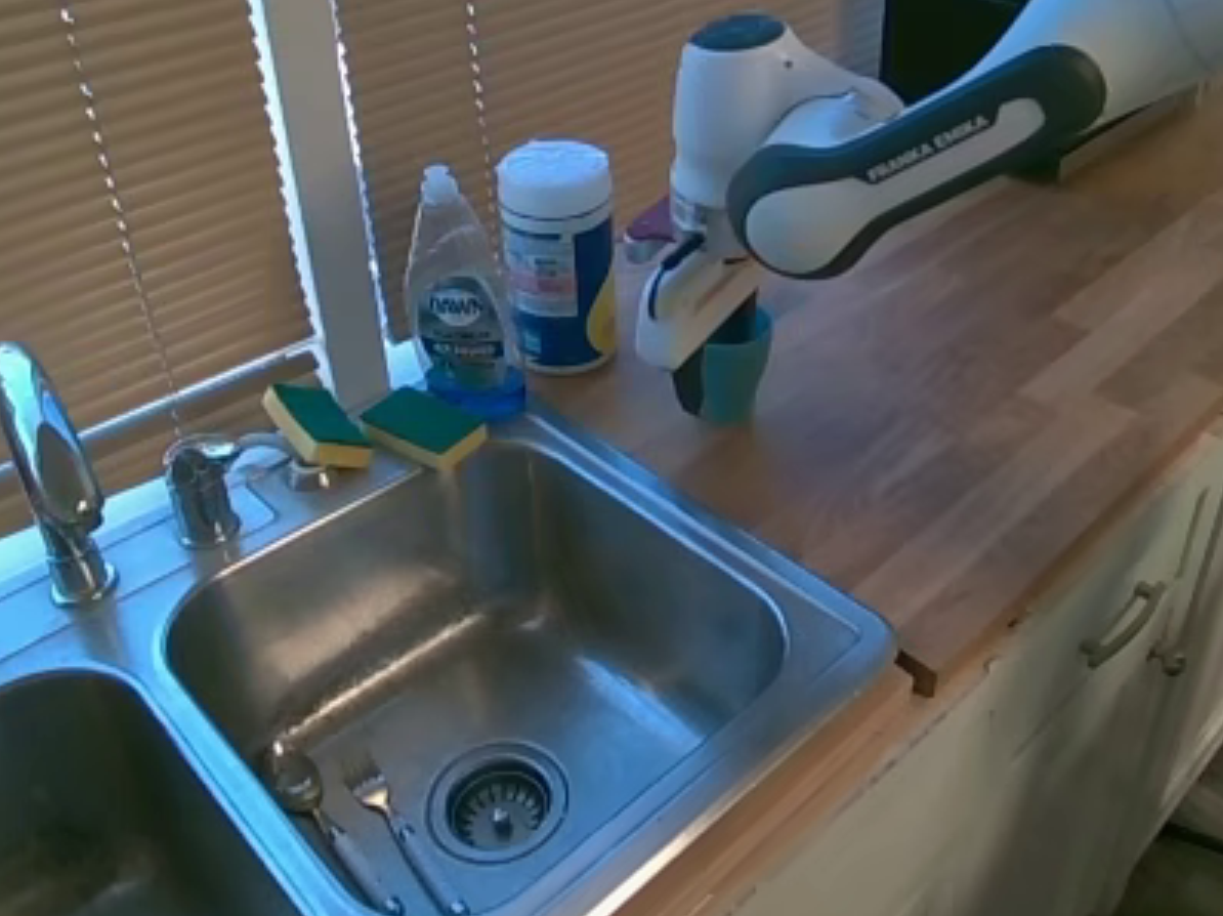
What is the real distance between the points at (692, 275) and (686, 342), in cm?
6.0
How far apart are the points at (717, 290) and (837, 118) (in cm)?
19.7
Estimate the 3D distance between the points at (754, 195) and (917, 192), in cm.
10.6
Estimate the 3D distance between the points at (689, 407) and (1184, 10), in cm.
52.6
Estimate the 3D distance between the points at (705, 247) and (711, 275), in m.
0.023
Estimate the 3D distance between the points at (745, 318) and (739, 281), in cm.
7.5
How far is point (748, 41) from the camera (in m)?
0.872
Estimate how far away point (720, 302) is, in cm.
100.6
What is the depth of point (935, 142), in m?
0.761
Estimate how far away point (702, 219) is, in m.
0.948
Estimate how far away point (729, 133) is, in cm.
89.6
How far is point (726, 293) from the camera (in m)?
1.010
